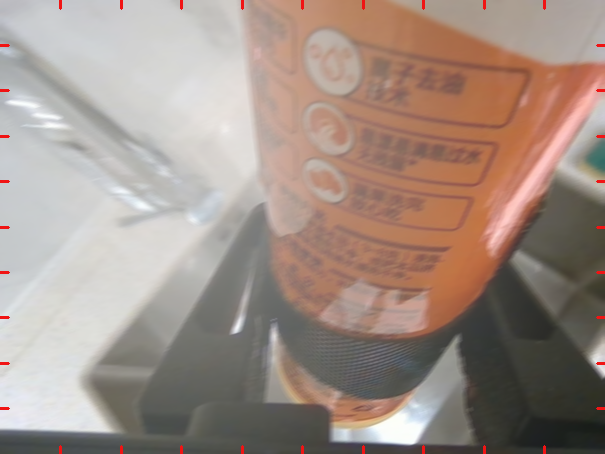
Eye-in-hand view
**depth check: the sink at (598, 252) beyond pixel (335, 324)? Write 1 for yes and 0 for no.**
1

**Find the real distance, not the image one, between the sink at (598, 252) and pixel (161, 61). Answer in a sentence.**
The estimated distance from pixel (161, 61) to the sink at (598, 252) is 513 millimeters.

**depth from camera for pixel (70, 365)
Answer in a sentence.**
In this image, the depth of pixel (70, 365) is roughly 490 millimeters.

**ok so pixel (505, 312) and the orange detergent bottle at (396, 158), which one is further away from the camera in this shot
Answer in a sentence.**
Comparing pixel (505, 312) with the orange detergent bottle at (396, 158), the object at greater depth is pixel (505, 312).

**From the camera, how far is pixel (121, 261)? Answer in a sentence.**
The photo places pixel (121, 261) at a depth of 532 millimeters.

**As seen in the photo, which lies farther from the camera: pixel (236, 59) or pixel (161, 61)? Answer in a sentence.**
In terms of distance to the camera, between pixel (236, 59) and pixel (161, 61) the larger belongs to pixel (236, 59).

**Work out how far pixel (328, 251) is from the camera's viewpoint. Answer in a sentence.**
The estimated depth of pixel (328, 251) from the camera is 64 millimeters.

